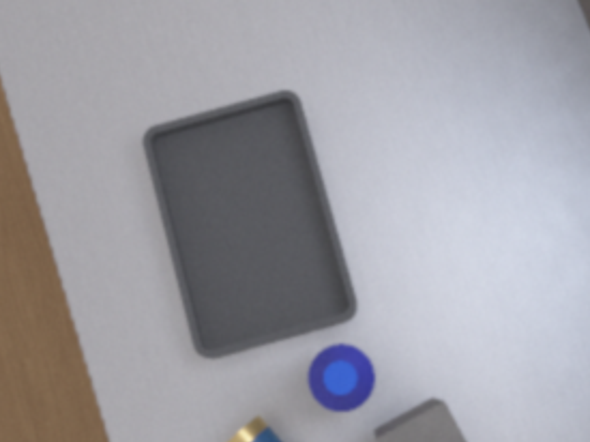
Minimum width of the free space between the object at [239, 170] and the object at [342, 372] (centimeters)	2 cm
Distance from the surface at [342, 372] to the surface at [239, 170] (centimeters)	30 cm
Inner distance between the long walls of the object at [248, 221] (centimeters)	16 cm
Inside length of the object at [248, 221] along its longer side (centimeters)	24 cm
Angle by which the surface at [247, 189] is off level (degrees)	0°
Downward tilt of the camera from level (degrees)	81°
